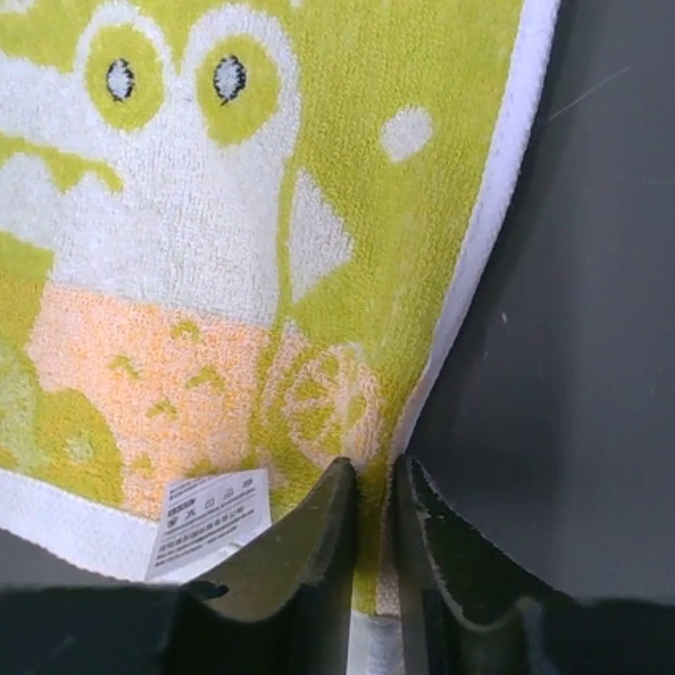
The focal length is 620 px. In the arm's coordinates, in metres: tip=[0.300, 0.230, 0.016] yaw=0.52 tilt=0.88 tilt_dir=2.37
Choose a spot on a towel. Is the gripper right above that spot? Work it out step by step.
Towel: at (192, 229)
Spot straight below the gripper: (376, 470)
Gap right in the image ≈ -0.047 m
Gap up in the image ≈ 0.059 m
Image right, in the arm's axes = (cos(yaw), sin(yaw)) = (cos(0.52), sin(0.52)) = (0.868, 0.497)
Image up, in the arm's axes = (-sin(yaw), cos(yaw)) = (-0.497, 0.868)
Move = gap right * image right + gap up * image up = -0.047 * (0.868, 0.497) + 0.059 * (-0.497, 0.868) = (-0.070, 0.028) m
Target = tip + move = (0.300, 0.230) + (-0.070, 0.028) = (0.230, 0.258) m
Distance to move = sqrt((-0.070)^2 + 0.028^2) = 0.075 m
Lined up (within 0.02 m)? 0.075 >= 0.02, so no
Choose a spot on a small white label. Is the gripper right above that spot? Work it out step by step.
Small white label: at (210, 512)
Spot straight below the gripper: (376, 470)
Gap right in the image ≈ -0.037 m
Gap up in the image ≈ -0.010 m
Image right, in the arm's axes = (cos(yaw), sin(yaw)) = (cos(0.52), sin(0.52)) = (0.868, 0.497)
Image up, in the arm's axes = (-sin(yaw), cos(yaw)) = (-0.497, 0.868)
Move = gap right * image right + gap up * image up = -0.037 * (0.868, 0.497) + (-0.010) * (-0.497, 0.868) = (-0.027, -0.027) m
Target = tip + move = (0.300, 0.230) + (-0.027, -0.027) = (0.273, 0.203) m
Distance to move = sqrt((-0.027)^2 + (-0.027)^2) = 0.038 m
Lined up (within 0.02 m)? 0.038 >= 0.02, so no
